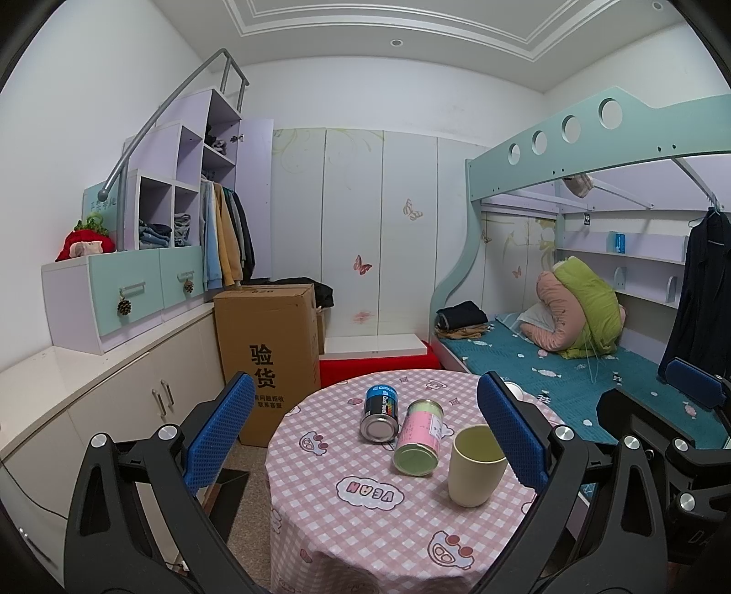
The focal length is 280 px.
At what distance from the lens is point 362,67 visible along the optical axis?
1.670m

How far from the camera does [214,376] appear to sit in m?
1.129

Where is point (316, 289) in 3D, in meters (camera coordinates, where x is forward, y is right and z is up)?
(1.666, -0.300, 0.023)

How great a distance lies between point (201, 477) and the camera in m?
0.060

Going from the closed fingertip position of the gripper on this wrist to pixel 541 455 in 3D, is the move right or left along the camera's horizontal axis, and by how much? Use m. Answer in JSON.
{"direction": "right", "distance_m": 0.050}

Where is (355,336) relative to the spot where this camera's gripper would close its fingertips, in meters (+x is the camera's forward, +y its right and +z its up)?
(1.819, -0.076, -0.267)

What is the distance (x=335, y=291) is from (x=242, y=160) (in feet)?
3.685

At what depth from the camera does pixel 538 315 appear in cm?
160.3

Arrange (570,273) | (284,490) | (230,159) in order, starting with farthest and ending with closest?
(230,159) → (570,273) → (284,490)

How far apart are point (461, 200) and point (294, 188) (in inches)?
46.45

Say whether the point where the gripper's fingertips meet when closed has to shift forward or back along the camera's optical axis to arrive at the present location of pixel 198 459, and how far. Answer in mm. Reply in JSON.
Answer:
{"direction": "back", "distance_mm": 69}

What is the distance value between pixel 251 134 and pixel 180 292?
122.6cm

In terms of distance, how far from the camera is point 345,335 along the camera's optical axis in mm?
1969

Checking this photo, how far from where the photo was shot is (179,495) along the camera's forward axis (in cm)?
4.3

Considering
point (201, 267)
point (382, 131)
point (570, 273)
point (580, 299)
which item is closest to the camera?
point (201, 267)

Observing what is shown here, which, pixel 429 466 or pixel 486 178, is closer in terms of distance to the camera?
pixel 429 466

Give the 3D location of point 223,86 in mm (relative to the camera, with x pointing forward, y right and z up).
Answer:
(1211, -888, 1283)

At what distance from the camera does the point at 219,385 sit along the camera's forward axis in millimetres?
1172

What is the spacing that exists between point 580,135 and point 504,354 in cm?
121.6

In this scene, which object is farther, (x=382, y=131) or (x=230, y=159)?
(x=382, y=131)

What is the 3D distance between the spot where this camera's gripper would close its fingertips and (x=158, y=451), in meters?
0.097

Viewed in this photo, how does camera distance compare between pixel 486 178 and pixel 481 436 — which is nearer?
pixel 481 436

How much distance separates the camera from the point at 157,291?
85.5 cm

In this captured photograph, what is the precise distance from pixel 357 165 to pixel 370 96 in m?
0.603

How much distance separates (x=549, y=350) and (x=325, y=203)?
5.634 ft

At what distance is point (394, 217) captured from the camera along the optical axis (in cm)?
186.8

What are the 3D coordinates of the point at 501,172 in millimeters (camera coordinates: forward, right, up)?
(1379, 782, 704)
